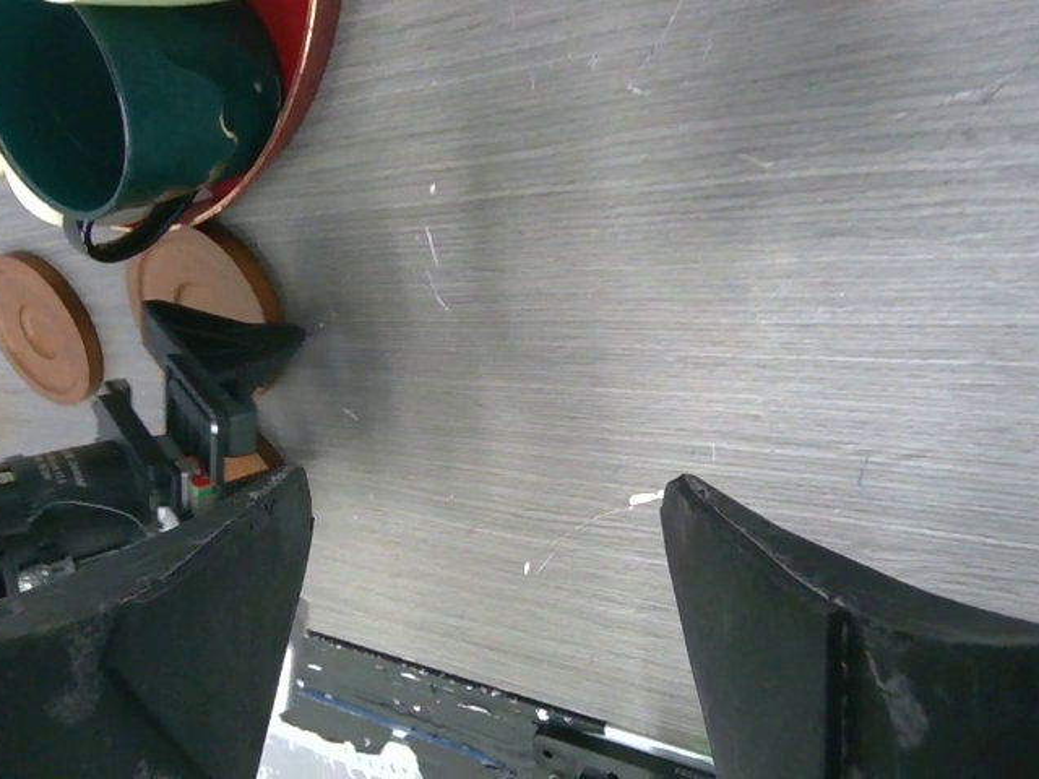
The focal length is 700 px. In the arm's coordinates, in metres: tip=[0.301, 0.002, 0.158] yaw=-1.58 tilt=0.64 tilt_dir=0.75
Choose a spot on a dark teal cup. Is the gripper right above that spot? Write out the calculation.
Dark teal cup: pixel (129, 99)
Spot straight below the gripper: (668, 302)
Offset right in the image ≈ -0.171 m
Offset up in the image ≈ 0.073 m
Image right, in the arm's axes = (cos(yaw), sin(yaw)) = (cos(-1.58), sin(-1.58)) = (-0.009, -1.000)
Image up, in the arm's axes = (-sin(yaw), cos(yaw)) = (1.000, -0.009)
Move = offset right × image right + offset up × image up = -0.171 × (-0.009, -1.000) + 0.073 × (1.000, -0.009) = (0.075, 0.170) m
Goal = tip + move = (0.301, 0.002) + (0.075, 0.170) = (0.376, 0.172) m
Length of the move = √(0.075² + 0.170²) = 0.186 m
Lined up (within 0.02 m)? 0.186 ≥ 0.02, so no
